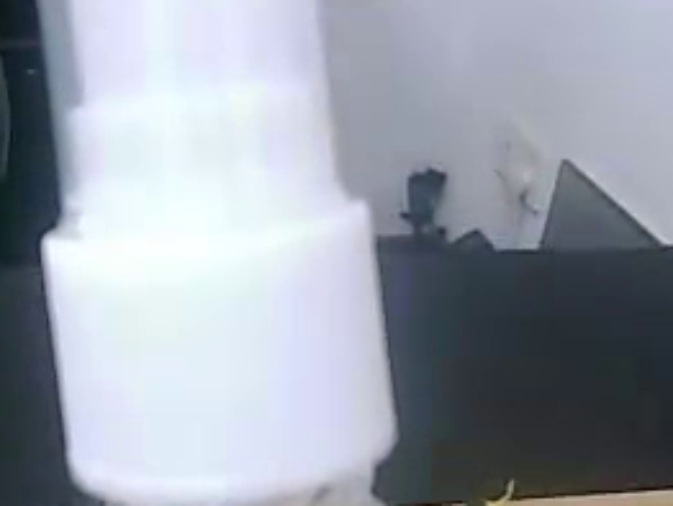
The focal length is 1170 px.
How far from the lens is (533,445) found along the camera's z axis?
0.34 m

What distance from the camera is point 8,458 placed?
0.991 feet

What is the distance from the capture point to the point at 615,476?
13.18 inches

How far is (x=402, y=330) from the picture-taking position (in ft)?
1.28

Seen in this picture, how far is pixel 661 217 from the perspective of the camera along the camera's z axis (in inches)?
50.39

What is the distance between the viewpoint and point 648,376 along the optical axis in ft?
1.26

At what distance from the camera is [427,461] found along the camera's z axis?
32.8 centimetres

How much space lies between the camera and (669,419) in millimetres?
365

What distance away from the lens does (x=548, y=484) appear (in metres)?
0.33
